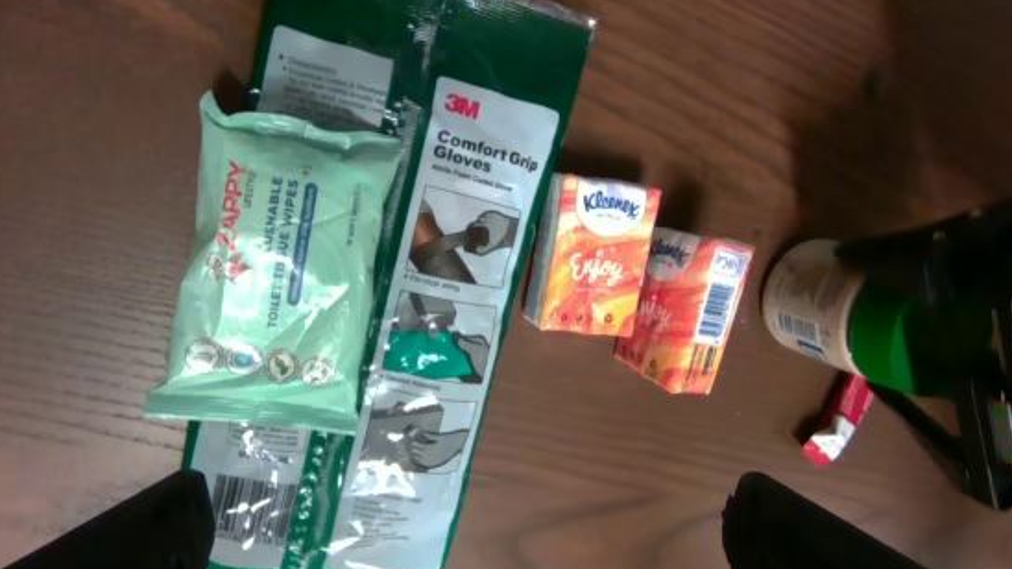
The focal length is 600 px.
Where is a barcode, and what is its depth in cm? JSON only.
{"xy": [252, 503], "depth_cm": 27.4}
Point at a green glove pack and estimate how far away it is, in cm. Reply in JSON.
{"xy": [412, 52], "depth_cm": 25.4}
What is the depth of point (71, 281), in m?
0.25
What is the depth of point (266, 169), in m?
0.23
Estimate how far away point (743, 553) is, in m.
0.09
